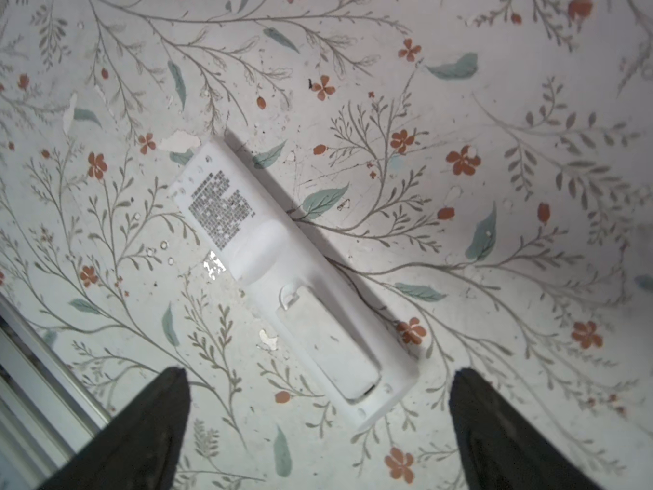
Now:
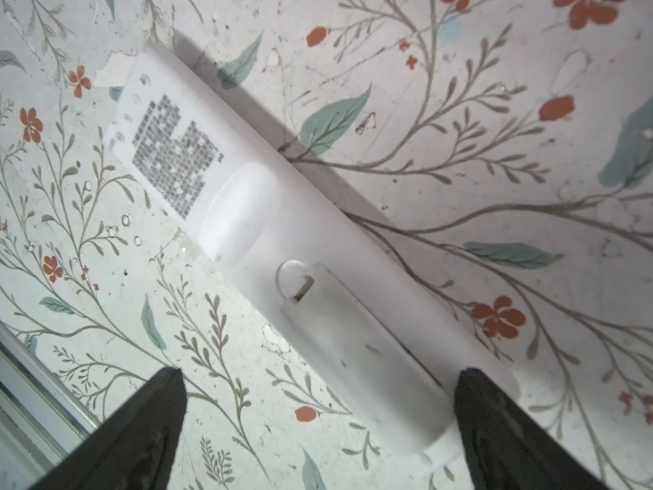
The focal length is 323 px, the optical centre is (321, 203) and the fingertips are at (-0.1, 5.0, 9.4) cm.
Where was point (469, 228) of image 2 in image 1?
[398, 274]
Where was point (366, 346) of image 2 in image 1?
[330, 337]
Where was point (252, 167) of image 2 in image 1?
[273, 222]
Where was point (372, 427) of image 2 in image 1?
[330, 392]
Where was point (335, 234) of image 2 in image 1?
[319, 270]
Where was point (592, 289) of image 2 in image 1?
[461, 316]
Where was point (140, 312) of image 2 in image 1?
[162, 315]
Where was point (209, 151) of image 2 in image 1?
[246, 209]
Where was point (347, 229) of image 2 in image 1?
[327, 267]
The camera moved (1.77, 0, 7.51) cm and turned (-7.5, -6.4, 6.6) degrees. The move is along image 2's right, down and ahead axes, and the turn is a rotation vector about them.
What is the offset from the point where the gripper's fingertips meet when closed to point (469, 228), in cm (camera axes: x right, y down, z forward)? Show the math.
Match in image 1: (398, 274)
Lens distortion: small
Corrected for the turn = (398, 274) rotated by (7.5, 6.4, -6.6) degrees = (441, 221)
Shift in x = 441 - 469 = -28 px
Pixels from centre = 441 - 321 = 120 px
Depth = (focal length · move right - pixels from centre · move ahead) / shift = (323 · 1.77 - 120 · 7.51) / (-28) = (571.71 - 901.2) / (-28) = -329.49 / (-28) = 11.8 cm
Right of the camera = (x - centre x) · depth / focal length = (469 - 321) · 11.8 / 323 = 5.4 cm
Down from the camera = (y - centre y) · depth / focal length = (228 - 203) · 11.8 / 323 = 0.9 cm
From the fingertips = (right, down, depth) - fingertips = (5.4, 0.9, 11.8) - (-0.1, 5.0, 9.4) = (5.5, -4.1, 2.4) cm
If I closed now, would that point be between the fingertips? no
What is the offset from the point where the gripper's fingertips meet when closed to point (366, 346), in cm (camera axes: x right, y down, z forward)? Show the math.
Match in image 1: (330, 337)
Lens distortion: small, but non-square pixels can throw off triangulation
Depth by eye ≈ 10.5 cm
Right of the camera ≈ 1.5 cm
Down from the camera ≈ 4.4 cm
From the fingertips = (right, down, depth) - fingertips = (1.5, 4.4, 10.5) - (-0.1, 5.0, 9.4) = (1.6, -0.6, 1.1) cm
If I closed now, would that point be between the fingertips? maybe
